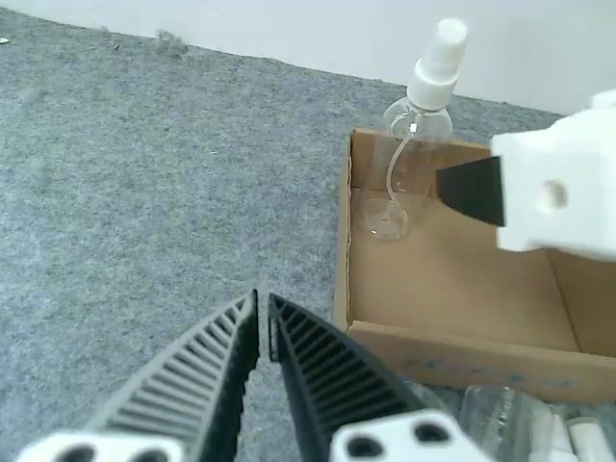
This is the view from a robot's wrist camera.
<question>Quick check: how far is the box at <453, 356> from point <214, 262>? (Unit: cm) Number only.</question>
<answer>16</answer>
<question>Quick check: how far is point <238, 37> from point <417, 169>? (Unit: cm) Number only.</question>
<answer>26</answer>
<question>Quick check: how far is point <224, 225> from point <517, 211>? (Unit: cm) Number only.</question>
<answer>21</answer>
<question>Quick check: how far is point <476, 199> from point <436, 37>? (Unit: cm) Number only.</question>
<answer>10</answer>
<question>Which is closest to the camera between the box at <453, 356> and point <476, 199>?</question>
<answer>point <476, 199></answer>
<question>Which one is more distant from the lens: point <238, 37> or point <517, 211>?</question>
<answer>point <238, 37></answer>
